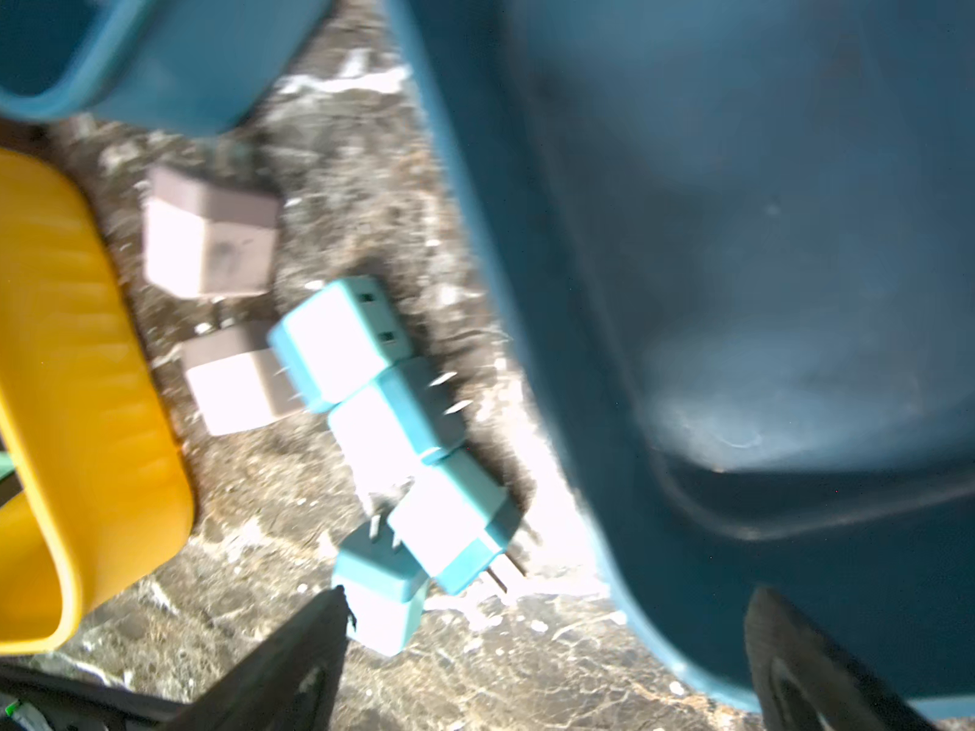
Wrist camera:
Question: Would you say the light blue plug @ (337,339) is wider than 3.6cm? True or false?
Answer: True.

